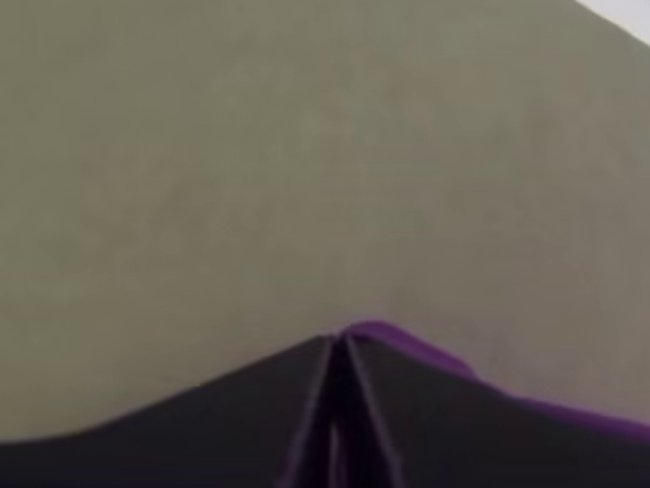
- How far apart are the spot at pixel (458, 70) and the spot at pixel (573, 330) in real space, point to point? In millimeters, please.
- ~84 millimeters
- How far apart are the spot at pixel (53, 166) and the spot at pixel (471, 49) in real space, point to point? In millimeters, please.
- ~128 millimeters
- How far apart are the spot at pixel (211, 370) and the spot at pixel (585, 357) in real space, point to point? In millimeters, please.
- ~96 millimeters
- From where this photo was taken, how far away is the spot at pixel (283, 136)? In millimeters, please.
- ~164 millimeters
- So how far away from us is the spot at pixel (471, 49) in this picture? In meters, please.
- ~0.193 meters
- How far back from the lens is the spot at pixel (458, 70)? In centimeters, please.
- ~18.8 centimeters
